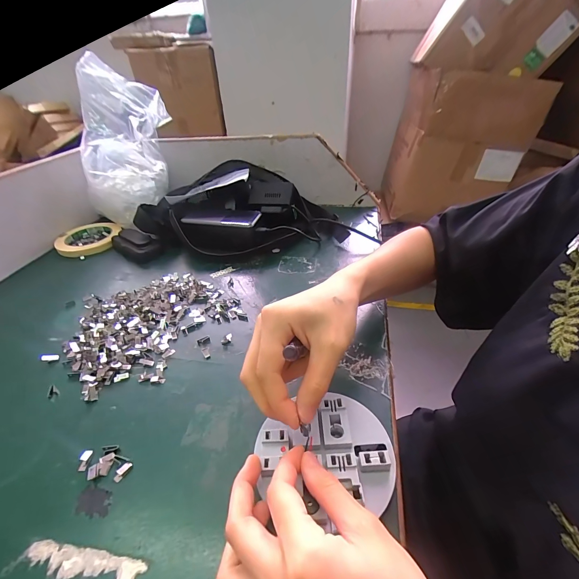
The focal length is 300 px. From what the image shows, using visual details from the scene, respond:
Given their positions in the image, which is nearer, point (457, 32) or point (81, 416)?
point (81, 416)

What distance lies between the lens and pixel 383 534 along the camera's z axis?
0.16 metres

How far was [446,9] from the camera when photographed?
4.122 ft

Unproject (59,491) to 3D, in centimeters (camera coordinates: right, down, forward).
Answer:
(-17.4, 15.3, 22.8)

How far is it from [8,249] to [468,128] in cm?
140.6

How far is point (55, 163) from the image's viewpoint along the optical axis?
53.1 centimetres

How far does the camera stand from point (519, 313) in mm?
244

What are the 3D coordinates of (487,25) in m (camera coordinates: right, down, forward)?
(0.673, -0.899, 1.022)

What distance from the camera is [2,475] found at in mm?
240

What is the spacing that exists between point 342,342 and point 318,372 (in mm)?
27

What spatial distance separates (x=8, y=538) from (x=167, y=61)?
1.68 metres

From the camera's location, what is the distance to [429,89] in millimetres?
1134

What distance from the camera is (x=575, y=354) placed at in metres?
0.18

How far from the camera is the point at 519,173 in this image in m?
1.25

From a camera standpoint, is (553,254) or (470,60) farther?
(470,60)

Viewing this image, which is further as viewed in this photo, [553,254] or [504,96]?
[504,96]

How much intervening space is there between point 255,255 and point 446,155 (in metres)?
1.06

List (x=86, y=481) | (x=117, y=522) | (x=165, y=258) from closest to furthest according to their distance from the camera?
(x=117, y=522), (x=86, y=481), (x=165, y=258)

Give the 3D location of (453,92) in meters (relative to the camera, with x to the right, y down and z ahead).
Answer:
(0.593, -0.715, 1.091)

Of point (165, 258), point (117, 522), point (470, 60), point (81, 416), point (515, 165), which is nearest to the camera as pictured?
point (117, 522)

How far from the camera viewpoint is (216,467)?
0.770 ft

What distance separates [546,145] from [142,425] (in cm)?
164.2

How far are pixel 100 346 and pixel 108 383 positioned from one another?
0.05 m
